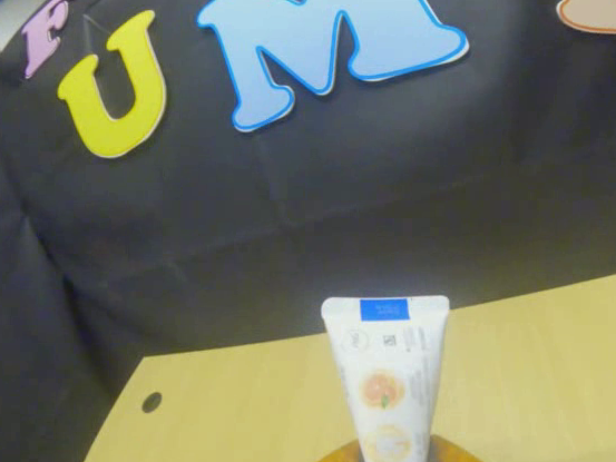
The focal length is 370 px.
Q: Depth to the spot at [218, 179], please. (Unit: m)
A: Around 0.544 m
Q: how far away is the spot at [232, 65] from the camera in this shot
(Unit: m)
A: Around 0.462 m
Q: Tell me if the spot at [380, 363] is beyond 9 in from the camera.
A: No
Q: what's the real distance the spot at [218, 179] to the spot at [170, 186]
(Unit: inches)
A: Around 3.9 in
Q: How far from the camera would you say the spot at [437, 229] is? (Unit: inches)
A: Around 18.1 in
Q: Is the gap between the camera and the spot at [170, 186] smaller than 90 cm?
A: Yes
